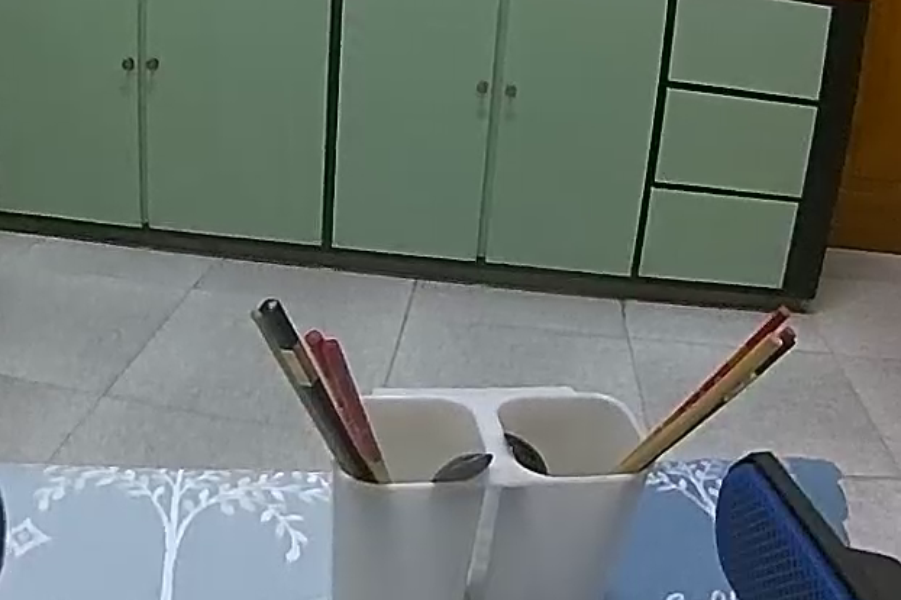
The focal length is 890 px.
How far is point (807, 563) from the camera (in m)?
0.09
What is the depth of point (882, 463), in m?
1.40
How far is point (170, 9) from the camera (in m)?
2.01
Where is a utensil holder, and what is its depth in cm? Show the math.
Location: (396, 539)
Opposite edges: (331, 524), (476, 528)
Size in pixels = √((476 − 331)² + (528 − 524)²) = 145 px
Actual size ≈ 6.6 cm
Distance = focal length × actual size ÷ size in pixels = 890 × 6.6 ÷ 145 = 40.5 cm
